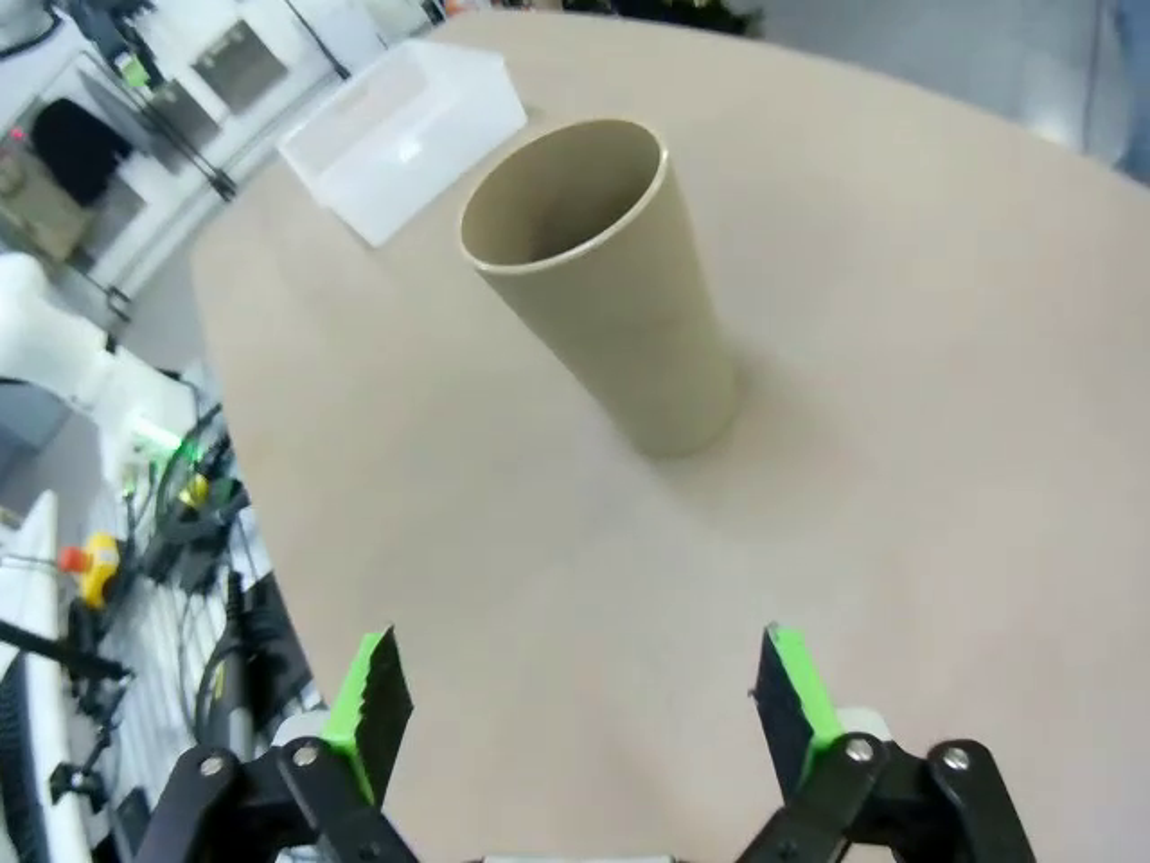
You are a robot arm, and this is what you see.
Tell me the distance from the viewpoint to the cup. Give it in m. It's 0.219 meters away.
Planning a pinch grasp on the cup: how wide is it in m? Best guess: 0.075 meters.
